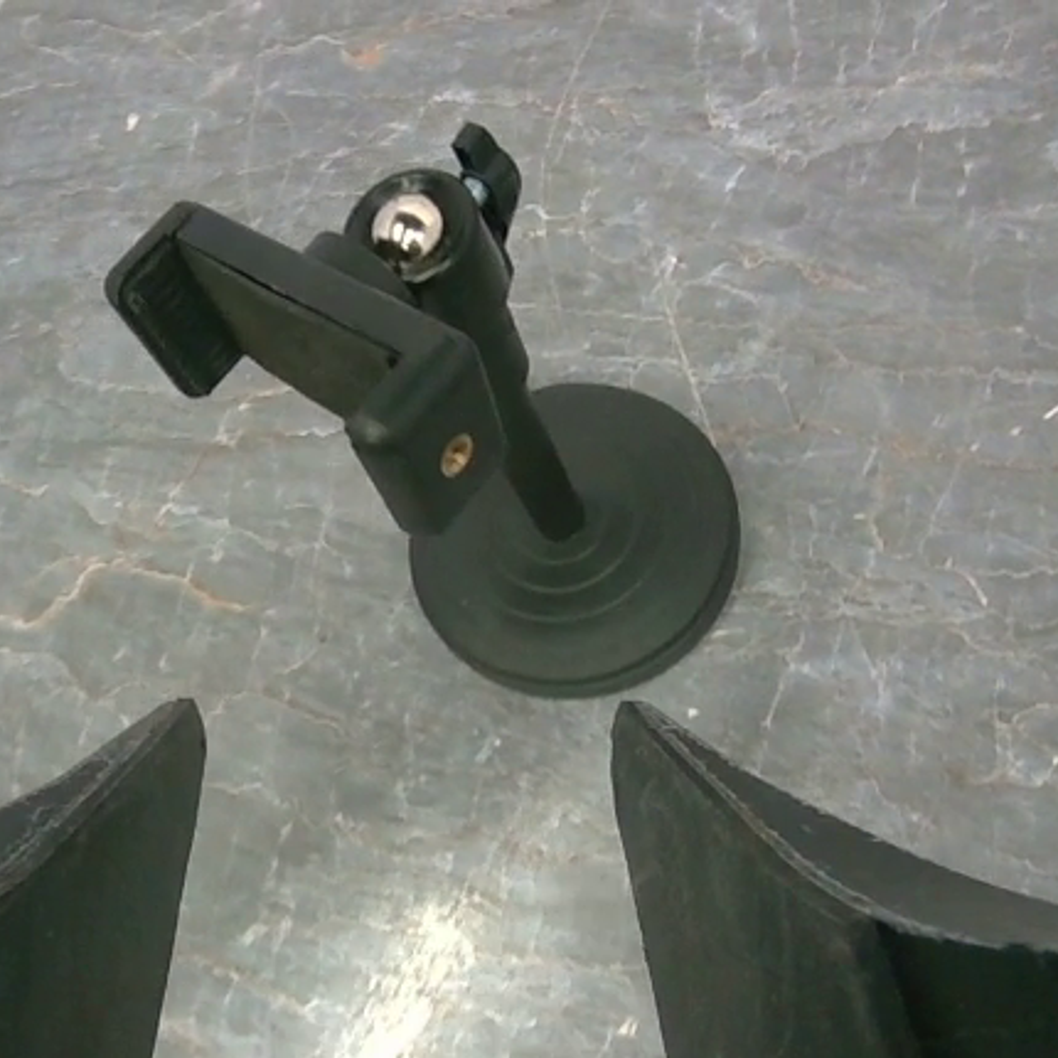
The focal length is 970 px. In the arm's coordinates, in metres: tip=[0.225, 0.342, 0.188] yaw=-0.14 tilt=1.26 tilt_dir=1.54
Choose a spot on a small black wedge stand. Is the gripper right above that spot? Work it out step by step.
Small black wedge stand: pixel (567, 515)
Going straight down, the gripper lands at: (590, 850)
Gap right in the picture ≈ 0.005 m (measured parallel to the ground, though from here the point appears left of the landing spot)
Gap up in the picture ≈ 0.098 m
Picture right, in the arm's axes = (cos(yaw), sin(yaw)) = (cos(-0.14), sin(-0.14)) = (0.990, -0.140)
Picture up, in the arm's axes = (-sin(yaw), cos(yaw)) = (0.140, 0.990)
Move = gap right × picture right + gap up × picture up = 0.005 × (0.990, -0.140) + 0.098 × (0.140, 0.990) = (0.019, 0.096) m
Target = tip + move = (0.225, 0.342) + (0.019, 0.096) = (0.244, 0.438) m
Length of the move = √(0.019² + 0.096²) = 0.098 m
Lined up (within 0.02 m)? 0.098 ≥ 0.02, so no
